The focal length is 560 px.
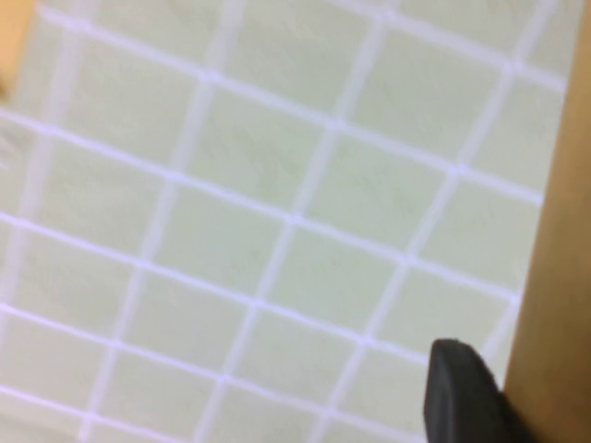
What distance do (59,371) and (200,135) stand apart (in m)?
0.118

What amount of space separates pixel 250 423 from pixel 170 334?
54mm

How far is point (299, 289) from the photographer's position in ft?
0.719

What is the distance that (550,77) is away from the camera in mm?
189

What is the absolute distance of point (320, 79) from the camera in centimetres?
19.0

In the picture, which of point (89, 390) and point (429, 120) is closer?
point (429, 120)

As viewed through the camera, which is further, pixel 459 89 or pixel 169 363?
pixel 169 363

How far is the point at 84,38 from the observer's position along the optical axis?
187 mm

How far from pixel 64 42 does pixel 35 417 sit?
15.8 centimetres

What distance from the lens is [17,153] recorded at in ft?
0.661

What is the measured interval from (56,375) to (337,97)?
161 millimetres

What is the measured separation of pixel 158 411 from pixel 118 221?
0.286 ft

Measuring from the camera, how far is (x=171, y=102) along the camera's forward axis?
0.194 metres

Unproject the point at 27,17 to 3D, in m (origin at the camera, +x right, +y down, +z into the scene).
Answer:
(-0.087, -0.071, 0.185)

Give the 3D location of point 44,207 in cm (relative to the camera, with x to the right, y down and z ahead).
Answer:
(-9.2, -1.0, 20.8)

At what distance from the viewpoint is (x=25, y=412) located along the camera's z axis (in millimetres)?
243

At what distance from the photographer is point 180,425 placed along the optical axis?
0.245m

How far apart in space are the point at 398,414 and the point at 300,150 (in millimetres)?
122

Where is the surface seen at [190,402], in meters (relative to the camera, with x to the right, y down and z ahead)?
(-0.044, 0.072, 0.240)

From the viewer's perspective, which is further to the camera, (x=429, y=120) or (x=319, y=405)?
(x=319, y=405)

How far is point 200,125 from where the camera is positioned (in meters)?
0.197
